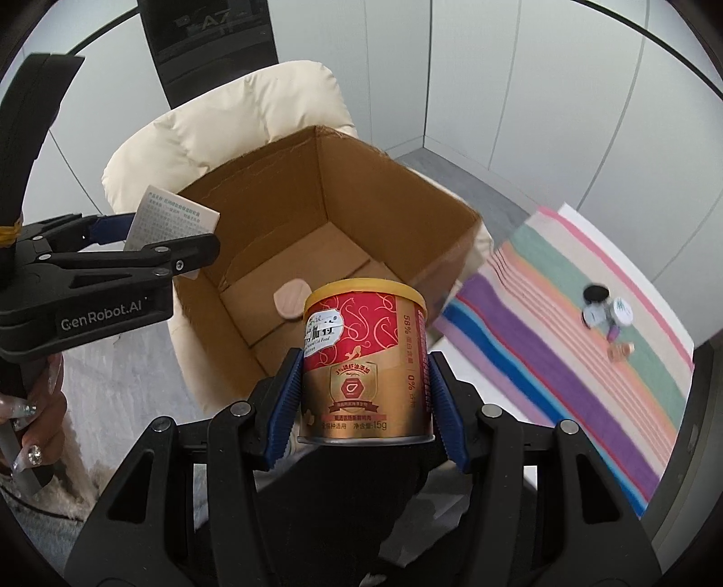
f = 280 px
> depth from camera for the striped cloth at x=564, y=325
No need to be exact. Reply in plain English.
It's roughly 36 centimeters from the lens.
> Which is further off, pixel x=385, y=444 or the carton at x=166, y=223? Reply in plain English.
The carton at x=166, y=223, it's more distant.
> depth check: pixel x=419, y=390 beyond pixel x=300, y=252?
No
> Along the viewing direction, how far away is pixel x=458, y=391? No need to be exact. Reply in plain English.
8 centimeters or so.
> Tell me which of pixel x=372, y=149 and pixel x=147, y=290 sits nearer to the lens. Reply in plain English.
It's pixel x=147, y=290.
> Where along the depth axis is pixel x=335, y=323, counting from the camera? No need to be exact. Reply in plain English.
It's roughly 10 centimeters from the lens.
